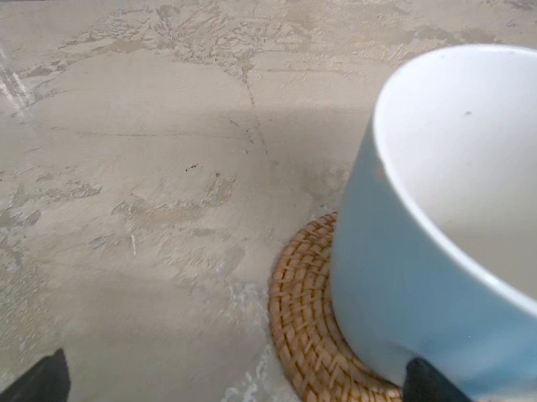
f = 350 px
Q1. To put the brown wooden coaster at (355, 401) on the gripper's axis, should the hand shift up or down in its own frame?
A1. down

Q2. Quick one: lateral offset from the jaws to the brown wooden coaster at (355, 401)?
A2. 48 mm to the right

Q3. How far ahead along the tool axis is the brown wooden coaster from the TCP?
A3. 26 mm

